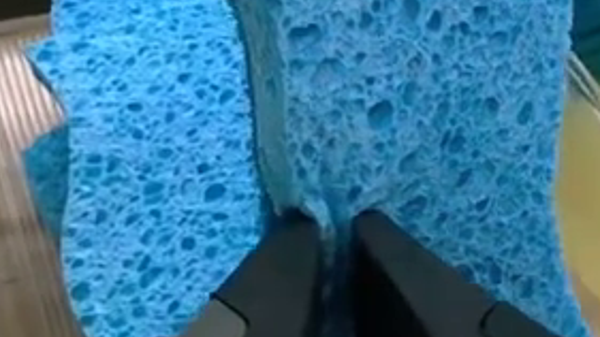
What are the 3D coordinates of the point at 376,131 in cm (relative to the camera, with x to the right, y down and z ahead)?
(1.2, -0.6, 10.7)

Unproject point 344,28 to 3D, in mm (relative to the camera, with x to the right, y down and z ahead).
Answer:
(7, -21, 104)

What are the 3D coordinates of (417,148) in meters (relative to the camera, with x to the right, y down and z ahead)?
(0.018, -0.003, 0.110)

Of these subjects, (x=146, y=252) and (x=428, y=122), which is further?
(x=146, y=252)

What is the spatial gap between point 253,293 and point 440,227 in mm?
46

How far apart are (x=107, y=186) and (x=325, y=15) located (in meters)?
0.10

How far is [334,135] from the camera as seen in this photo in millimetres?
104

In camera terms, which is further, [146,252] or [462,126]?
[146,252]

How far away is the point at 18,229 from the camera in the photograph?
0.23m

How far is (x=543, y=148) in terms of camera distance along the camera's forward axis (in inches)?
4.75

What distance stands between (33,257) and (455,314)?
18.5cm

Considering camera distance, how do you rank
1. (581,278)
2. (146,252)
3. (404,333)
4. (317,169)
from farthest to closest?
(581,278)
(146,252)
(317,169)
(404,333)

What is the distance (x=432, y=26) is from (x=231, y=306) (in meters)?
0.06

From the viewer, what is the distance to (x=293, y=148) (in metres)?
0.10

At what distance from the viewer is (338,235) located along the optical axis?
0.10 m

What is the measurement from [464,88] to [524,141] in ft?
0.05

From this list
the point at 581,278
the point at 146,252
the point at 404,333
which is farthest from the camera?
the point at 581,278

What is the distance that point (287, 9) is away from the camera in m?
0.10

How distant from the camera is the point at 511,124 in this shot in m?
0.12

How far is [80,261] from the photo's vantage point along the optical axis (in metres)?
0.17

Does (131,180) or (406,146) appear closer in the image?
(406,146)

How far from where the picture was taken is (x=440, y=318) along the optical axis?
0.234 ft

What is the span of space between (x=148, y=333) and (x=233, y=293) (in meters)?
0.10
